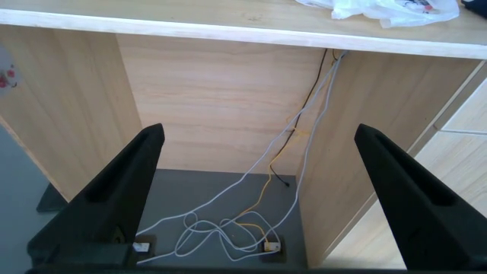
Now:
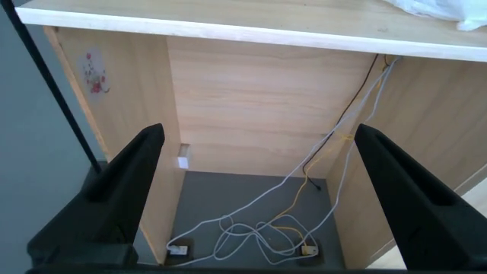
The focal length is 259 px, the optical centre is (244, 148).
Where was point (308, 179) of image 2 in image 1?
[275, 175]
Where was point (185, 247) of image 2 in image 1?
[147, 244]
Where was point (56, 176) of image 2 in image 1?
[23, 175]
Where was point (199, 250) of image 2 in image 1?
[161, 247]
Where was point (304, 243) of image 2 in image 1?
[266, 240]
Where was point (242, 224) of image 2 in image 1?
[206, 221]
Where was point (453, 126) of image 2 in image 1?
[381, 118]
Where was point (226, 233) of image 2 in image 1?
[189, 230]
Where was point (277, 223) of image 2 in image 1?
[241, 220]
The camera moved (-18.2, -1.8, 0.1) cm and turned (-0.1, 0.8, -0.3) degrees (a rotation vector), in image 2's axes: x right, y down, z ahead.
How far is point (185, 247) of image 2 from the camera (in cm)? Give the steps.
In image 1: (147, 244)
Lens distortion: small
Without the rotation = (147, 244) rotated by (0.1, -0.8, 0.3) degrees = (142, 243)
Parallax in x = 142 - 185 = -43 px
Pixels from centre = 142 - 244 = -102 px
Depth = (focal length * move right - pixels from centre * move ahead) / parallax = (259 * (-18.2) - (-102) * 0.1) / (-43) = (-4713.8 - (-10.2)) / (-43) = -4703.6 / (-43) = 109.4 cm
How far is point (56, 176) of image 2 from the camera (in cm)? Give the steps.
In image 1: (23, 175)
Lens distortion: small
Without the rotation = (23, 175) rotated by (0.1, -0.8, 0.3) degrees = (17, 174)
Parallax in x = 17 - 56 = -39 px
Pixels from centre = 17 - 244 = -227 px
Depth = (focal length * move right - pixels from centre * move ahead) / parallax = (259 * (-18.2) - (-227) * 0.1) / (-39) = (-4713.8 - (-22.7)) / (-39) = -4691.1 / (-39) = 120.3 cm
